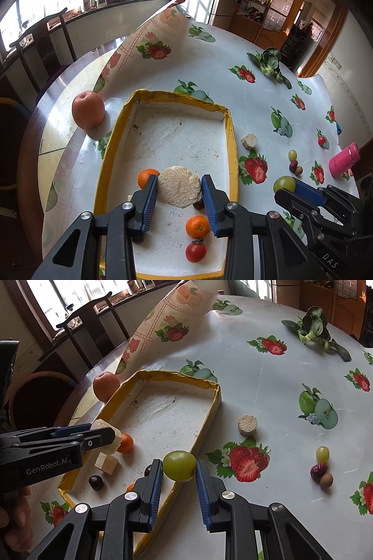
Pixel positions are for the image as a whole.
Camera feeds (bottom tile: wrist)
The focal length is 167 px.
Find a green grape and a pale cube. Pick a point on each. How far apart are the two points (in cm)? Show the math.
Green grape: pixel (179, 465), depth ~ 11.3 cm
Pale cube: pixel (106, 463), depth ~ 25.0 cm
Offset in the image plane ~ 12.3 cm
Depth offset = 25.0 - 11.3 = 13.7 cm
Straight-line distance = sqrt(offset in the image plane**2 + depth offset**2) = sqrt(12.3**2 + 13.7**2) = 18.4 cm
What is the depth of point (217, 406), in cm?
27.7
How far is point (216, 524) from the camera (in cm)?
6.3
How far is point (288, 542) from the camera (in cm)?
4.0
